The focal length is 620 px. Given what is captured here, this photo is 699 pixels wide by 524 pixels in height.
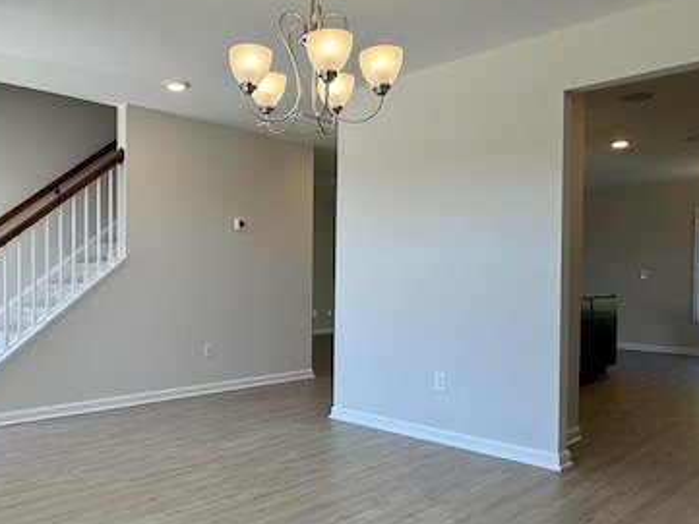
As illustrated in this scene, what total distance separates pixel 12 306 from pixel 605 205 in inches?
335

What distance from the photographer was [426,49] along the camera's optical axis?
386 cm

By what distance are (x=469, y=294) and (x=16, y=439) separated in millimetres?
3006

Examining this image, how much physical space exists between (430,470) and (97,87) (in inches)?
136

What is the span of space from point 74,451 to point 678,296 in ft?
28.1

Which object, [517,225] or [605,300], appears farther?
[605,300]

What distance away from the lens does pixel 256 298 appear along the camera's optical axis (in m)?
5.89

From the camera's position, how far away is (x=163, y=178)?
5.12m

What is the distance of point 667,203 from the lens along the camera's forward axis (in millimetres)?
9598

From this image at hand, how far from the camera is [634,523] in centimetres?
291

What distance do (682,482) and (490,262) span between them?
59.6 inches

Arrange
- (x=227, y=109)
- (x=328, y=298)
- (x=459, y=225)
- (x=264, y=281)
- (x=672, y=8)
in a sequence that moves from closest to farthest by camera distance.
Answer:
(x=672, y=8)
(x=459, y=225)
(x=227, y=109)
(x=264, y=281)
(x=328, y=298)

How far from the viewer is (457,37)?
3693mm

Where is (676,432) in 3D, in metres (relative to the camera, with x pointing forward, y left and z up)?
(4.69, -2.24, -1.20)

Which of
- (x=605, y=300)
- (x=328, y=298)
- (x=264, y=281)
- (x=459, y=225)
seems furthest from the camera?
(x=328, y=298)

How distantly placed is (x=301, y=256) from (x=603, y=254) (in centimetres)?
568

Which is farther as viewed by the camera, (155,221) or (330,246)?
(330,246)

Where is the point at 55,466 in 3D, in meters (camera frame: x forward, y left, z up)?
(3.19, 1.62, -1.14)

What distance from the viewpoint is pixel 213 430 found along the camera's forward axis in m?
4.14

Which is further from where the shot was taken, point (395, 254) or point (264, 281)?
point (264, 281)

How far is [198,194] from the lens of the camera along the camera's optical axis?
5.40 meters

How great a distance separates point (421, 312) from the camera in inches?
165

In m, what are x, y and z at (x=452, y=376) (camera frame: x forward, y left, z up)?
(4.05, -0.63, -0.73)
